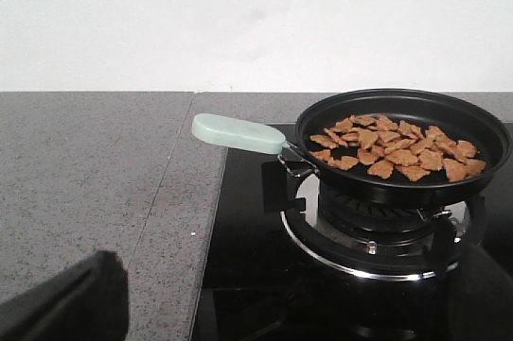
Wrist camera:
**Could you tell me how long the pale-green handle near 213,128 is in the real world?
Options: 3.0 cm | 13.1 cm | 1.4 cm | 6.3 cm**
6.3 cm

